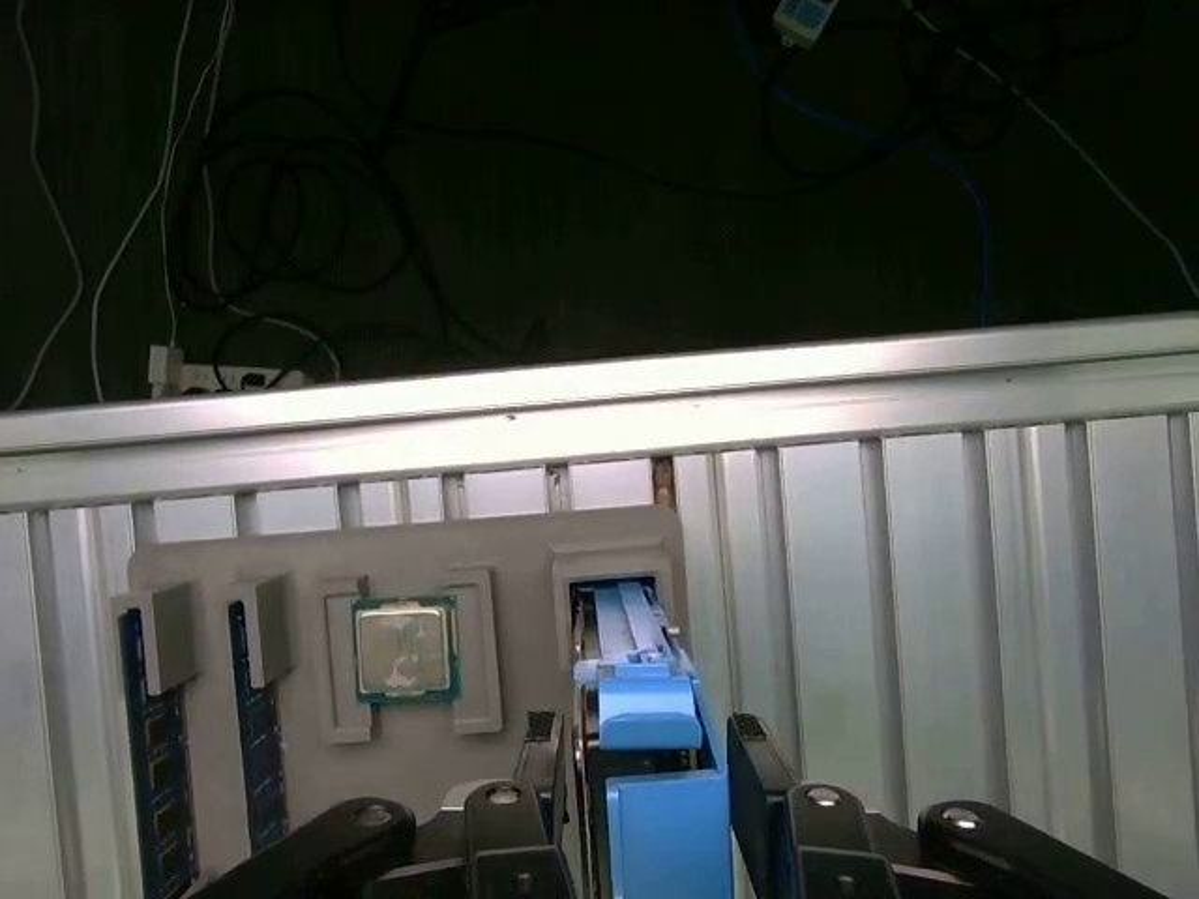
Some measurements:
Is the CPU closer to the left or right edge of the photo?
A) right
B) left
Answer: B
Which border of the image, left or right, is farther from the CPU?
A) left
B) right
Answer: B
